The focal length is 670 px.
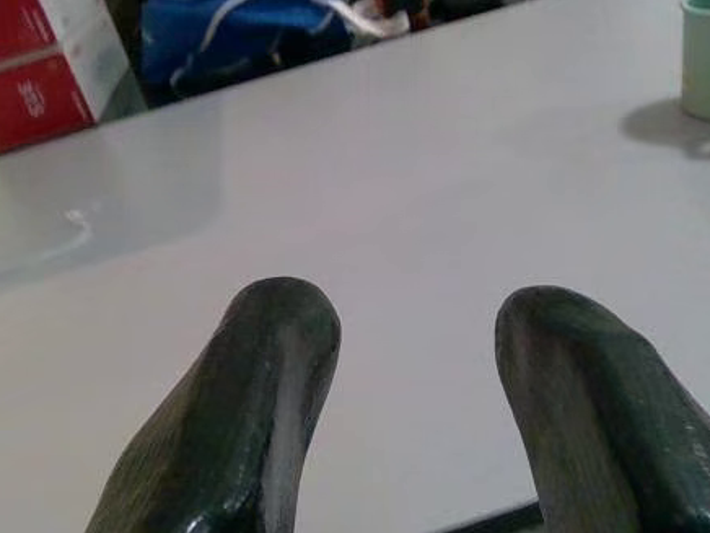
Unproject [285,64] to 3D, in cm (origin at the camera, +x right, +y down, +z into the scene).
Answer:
(-9.4, -27.5, 89.4)

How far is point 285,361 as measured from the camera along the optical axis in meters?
0.077

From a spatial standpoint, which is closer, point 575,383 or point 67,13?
point 575,383

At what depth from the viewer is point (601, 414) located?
6.8cm

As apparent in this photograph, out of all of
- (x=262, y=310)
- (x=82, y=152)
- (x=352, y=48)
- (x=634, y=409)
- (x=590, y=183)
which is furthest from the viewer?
(x=352, y=48)

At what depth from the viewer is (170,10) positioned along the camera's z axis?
842 millimetres

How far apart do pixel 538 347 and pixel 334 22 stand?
85.3 cm

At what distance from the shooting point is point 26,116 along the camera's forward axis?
32.07 inches

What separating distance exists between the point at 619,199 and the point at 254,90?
0.505 m

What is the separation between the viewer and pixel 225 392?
6.8 cm

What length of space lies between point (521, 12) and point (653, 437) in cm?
83.5

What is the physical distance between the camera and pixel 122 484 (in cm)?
6.3

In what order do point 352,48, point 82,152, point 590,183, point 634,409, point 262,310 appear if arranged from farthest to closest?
point 352,48 → point 82,152 → point 590,183 → point 262,310 → point 634,409

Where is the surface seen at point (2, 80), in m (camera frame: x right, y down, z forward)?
(-0.426, -0.224, 0.792)

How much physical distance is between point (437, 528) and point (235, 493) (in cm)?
20.4

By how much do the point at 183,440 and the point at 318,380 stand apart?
3.4 centimetres

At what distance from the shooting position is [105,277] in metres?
0.465

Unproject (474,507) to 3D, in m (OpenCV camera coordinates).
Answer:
(0.044, 0.089, 0.247)

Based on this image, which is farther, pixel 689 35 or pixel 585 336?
pixel 689 35

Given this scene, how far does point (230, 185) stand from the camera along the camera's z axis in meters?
0.547

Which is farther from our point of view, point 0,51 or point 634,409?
point 0,51

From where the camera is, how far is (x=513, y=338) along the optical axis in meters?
0.099
